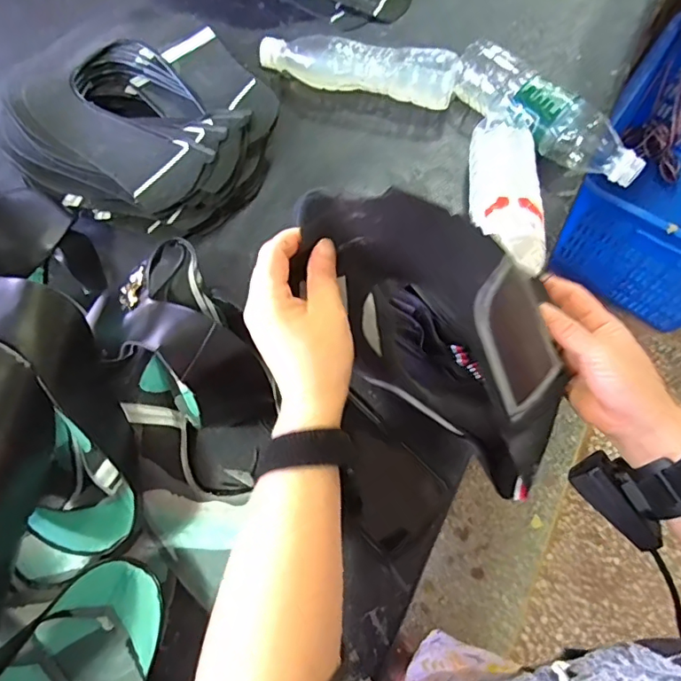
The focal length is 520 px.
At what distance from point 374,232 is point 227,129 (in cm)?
29.6

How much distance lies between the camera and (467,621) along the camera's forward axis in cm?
104.1

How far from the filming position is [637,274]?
1.154 meters

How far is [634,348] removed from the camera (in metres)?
0.344

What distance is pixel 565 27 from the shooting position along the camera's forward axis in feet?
2.183

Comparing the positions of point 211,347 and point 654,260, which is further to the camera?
point 654,260

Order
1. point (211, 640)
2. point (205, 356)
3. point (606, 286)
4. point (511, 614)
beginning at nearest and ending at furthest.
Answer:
point (211, 640) → point (205, 356) → point (511, 614) → point (606, 286)

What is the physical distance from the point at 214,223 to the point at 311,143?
0.491 ft

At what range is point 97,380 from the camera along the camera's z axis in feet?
1.313

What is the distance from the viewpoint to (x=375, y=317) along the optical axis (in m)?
0.353

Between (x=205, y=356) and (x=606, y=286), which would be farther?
(x=606, y=286)

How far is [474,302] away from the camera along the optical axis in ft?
1.106

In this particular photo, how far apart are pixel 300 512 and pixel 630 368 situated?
23.0 centimetres

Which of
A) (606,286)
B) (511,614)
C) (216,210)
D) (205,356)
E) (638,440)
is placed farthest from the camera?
(606,286)

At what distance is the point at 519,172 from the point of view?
51.4cm

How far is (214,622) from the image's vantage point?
10.31 inches

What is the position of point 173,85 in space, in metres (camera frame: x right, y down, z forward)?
(-0.184, -0.281, 0.572)

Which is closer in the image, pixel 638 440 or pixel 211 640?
pixel 211 640

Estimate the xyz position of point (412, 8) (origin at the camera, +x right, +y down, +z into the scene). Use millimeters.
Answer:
(94, -433, 678)

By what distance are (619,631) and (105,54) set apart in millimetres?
1295

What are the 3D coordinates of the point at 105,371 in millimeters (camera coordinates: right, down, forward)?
(-185, 24, 408)

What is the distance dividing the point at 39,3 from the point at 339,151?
20.01 inches

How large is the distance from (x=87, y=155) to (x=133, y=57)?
14.1 centimetres
